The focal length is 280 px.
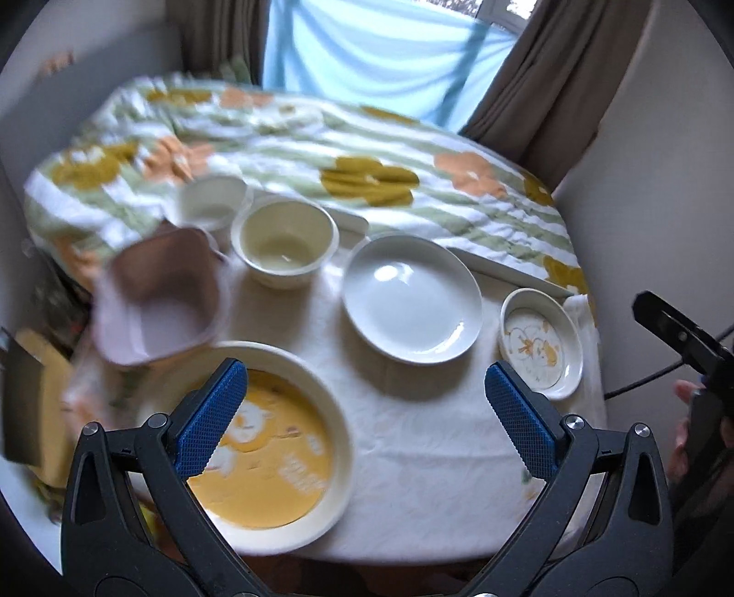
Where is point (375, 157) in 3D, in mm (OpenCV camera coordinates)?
(35, -435, 919)

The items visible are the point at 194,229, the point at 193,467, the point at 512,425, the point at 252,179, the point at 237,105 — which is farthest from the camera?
the point at 237,105

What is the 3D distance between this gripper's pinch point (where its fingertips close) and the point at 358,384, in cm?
19.0

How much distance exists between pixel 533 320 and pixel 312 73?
4.593ft

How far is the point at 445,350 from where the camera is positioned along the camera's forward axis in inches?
13.70

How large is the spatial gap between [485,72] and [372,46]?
0.571 m

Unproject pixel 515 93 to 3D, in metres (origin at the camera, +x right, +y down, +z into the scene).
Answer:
(0.712, -0.895, 0.980)

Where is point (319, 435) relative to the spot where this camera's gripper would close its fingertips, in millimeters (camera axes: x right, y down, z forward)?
(-46, 115, 115)

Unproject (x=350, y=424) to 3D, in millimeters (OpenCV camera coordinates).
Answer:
(-15, 132, 240)

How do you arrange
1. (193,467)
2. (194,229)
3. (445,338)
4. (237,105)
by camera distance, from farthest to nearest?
(237,105)
(445,338)
(194,229)
(193,467)

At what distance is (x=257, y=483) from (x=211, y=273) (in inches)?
9.00

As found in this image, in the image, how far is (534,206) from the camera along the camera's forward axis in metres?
1.033

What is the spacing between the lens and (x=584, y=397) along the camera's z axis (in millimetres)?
329

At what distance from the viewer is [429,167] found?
3.175ft

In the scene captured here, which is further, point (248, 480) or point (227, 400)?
point (248, 480)

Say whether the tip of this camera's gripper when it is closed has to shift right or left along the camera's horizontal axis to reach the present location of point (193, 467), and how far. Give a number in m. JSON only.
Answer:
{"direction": "left", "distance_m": 0.050}

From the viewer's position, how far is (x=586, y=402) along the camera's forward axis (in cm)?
32.1

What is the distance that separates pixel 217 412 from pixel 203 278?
278mm

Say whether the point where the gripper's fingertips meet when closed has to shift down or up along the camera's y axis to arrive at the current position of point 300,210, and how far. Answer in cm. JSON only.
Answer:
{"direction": "up", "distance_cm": 12.8}

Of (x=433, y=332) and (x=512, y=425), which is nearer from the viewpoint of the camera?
(x=512, y=425)

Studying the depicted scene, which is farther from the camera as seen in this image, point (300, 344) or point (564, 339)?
point (564, 339)

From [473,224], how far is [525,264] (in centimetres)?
22.1

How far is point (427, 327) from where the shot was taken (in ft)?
1.214

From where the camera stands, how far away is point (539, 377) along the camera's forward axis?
0.370 meters

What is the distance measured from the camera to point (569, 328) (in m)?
0.388

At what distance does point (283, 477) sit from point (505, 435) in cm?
27.9

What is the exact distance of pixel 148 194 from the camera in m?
0.613
